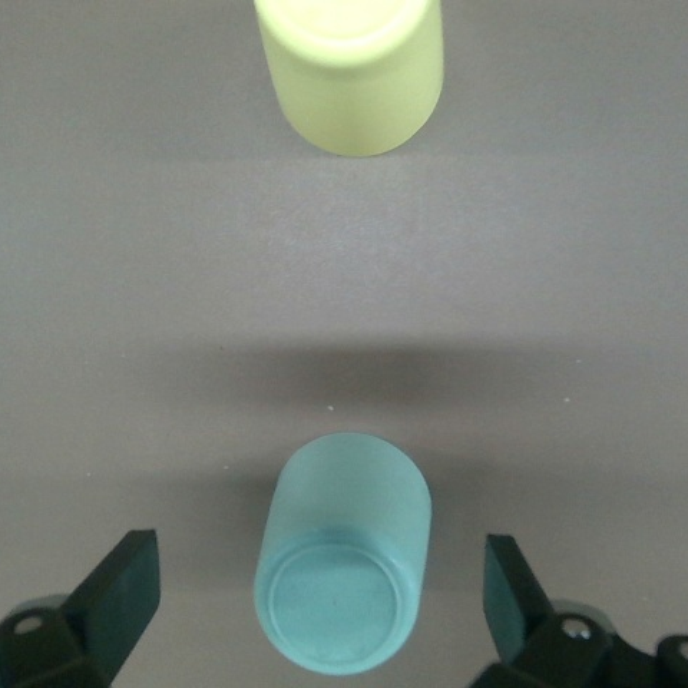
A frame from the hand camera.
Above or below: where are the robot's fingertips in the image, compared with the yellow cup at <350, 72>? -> Below
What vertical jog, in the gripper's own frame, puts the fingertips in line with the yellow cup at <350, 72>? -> 0.144 metres up
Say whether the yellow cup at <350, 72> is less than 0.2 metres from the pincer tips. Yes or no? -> Yes
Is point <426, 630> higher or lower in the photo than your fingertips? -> Lower
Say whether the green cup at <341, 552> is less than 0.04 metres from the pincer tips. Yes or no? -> Yes
